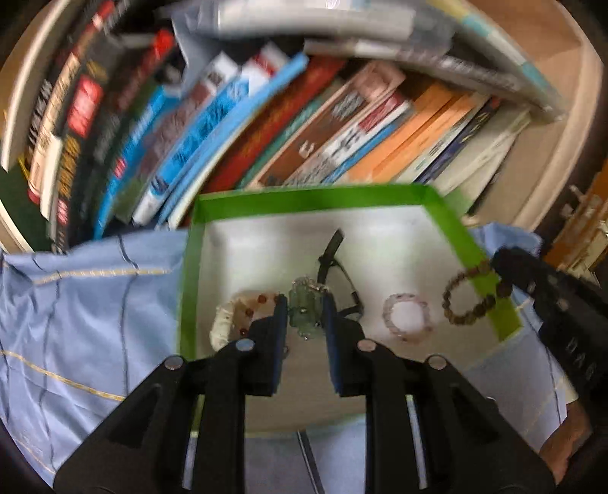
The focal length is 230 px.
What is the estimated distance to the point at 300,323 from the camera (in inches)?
4.81

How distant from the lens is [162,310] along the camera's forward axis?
0.666 ft

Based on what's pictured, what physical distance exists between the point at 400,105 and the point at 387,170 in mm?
79

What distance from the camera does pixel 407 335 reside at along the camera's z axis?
0.207 meters

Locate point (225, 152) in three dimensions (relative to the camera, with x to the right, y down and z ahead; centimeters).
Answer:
(-7.1, -8.1, 19.2)

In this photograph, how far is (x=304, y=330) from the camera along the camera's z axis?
0.400 ft

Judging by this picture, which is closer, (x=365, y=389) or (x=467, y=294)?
(x=365, y=389)

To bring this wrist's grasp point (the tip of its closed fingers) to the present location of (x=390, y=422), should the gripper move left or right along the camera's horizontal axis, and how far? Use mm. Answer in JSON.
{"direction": "right", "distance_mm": 22}

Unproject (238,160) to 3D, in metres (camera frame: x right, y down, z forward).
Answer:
(-0.063, -0.078, 0.208)

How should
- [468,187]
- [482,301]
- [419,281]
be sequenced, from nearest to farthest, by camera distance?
[482,301] < [419,281] < [468,187]

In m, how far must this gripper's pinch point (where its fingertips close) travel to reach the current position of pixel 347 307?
0.108

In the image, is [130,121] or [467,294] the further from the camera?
[467,294]

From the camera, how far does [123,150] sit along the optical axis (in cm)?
14.7

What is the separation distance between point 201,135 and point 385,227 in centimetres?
24.4

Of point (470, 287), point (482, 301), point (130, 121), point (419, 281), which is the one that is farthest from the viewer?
point (419, 281)

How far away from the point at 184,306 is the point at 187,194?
0.412ft

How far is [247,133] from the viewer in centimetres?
18.8

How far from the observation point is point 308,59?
141 millimetres

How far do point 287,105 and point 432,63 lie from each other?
0.125m

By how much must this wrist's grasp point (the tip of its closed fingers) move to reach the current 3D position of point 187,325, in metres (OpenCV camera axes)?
(-0.083, 0.025, 0.013)

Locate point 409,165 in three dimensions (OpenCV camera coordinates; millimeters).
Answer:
(125, -92, 250)

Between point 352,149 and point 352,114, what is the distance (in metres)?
0.038

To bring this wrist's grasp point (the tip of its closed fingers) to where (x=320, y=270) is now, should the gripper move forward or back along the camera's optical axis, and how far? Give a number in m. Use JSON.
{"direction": "forward", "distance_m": 0.108}

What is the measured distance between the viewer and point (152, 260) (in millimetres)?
229

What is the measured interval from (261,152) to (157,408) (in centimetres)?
20.9

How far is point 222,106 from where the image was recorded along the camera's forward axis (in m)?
0.171

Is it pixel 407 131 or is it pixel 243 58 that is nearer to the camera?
pixel 243 58
